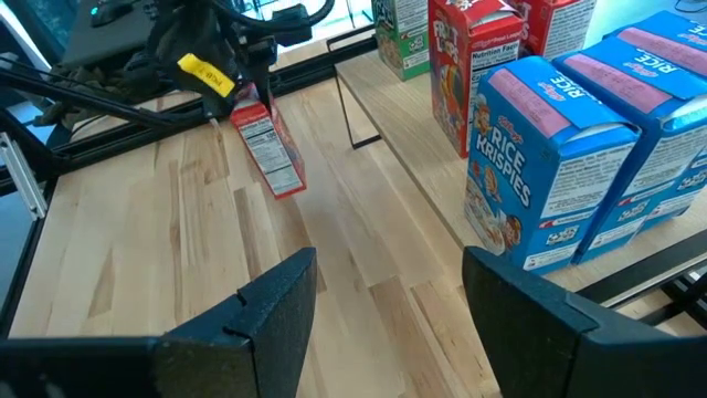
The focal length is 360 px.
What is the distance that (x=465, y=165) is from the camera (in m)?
0.322

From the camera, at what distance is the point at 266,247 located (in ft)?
1.595

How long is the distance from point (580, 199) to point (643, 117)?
45 mm

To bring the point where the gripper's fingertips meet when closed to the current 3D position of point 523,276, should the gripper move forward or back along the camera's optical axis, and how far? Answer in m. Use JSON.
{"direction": "back", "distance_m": 0.028}

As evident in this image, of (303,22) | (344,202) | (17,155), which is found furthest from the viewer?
(17,155)

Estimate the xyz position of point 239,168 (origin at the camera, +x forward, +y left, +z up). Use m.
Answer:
(0.605, 0.205, 0.052)

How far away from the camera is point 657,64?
17.2cm

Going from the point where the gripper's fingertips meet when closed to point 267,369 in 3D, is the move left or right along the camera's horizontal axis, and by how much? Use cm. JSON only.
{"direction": "left", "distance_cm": 2.8}

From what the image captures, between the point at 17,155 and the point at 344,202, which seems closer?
the point at 344,202

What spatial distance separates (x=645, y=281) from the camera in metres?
0.200

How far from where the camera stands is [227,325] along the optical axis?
62 millimetres

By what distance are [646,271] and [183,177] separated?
2.055 ft

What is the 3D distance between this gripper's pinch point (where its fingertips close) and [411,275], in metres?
0.326

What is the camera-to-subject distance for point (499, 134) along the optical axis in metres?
0.195

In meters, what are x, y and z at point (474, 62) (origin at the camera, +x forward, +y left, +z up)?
(0.251, -0.080, 0.096)

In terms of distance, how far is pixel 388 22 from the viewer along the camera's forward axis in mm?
392

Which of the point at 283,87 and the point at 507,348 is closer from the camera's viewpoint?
the point at 507,348

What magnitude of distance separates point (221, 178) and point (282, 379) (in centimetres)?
56.7

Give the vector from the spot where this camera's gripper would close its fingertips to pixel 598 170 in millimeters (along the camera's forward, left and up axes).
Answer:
(55, -99, 32)

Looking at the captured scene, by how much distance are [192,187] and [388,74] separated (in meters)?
0.372

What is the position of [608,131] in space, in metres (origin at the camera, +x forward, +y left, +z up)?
(0.154, -0.107, 0.030)

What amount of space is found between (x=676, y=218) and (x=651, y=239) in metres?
0.026

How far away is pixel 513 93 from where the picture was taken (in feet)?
0.587

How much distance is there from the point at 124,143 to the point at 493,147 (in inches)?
28.49

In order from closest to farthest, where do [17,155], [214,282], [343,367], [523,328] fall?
1. [523,328]
2. [343,367]
3. [214,282]
4. [17,155]

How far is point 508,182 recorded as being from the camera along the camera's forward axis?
0.201 meters
